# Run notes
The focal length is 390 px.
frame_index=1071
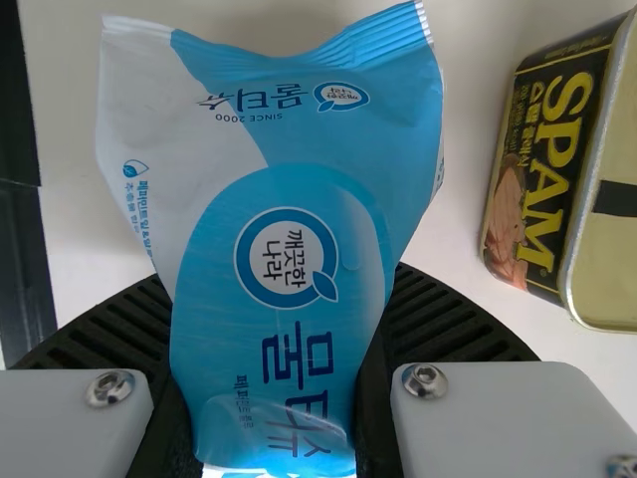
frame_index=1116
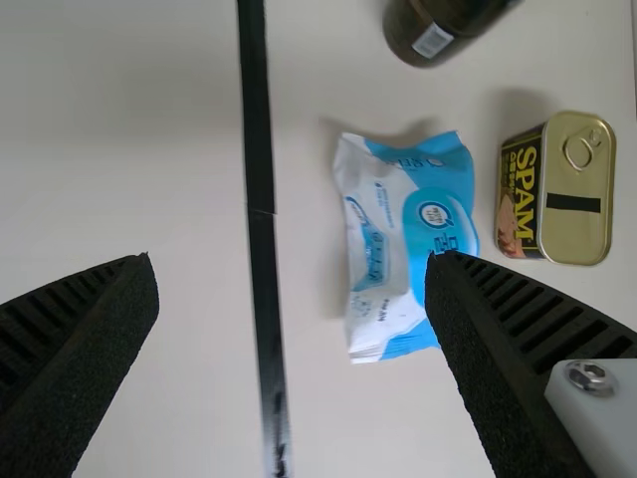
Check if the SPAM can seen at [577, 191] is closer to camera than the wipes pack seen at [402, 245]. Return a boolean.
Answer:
false
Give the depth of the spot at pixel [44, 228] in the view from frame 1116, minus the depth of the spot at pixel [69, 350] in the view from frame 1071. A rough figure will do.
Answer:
16 cm
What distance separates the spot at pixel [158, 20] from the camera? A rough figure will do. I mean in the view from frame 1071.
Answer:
about 13 cm
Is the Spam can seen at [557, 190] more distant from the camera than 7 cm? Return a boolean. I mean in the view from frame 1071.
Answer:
true
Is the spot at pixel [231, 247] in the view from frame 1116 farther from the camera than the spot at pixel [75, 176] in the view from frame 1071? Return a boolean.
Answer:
true
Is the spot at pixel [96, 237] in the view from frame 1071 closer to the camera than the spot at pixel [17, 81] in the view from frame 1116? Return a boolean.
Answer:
true
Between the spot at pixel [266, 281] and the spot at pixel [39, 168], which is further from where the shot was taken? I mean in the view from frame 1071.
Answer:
the spot at pixel [39, 168]
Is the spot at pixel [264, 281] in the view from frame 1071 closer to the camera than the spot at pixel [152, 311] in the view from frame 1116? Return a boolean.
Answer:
true
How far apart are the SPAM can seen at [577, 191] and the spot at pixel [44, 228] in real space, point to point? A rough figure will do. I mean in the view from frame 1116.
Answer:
about 34 cm
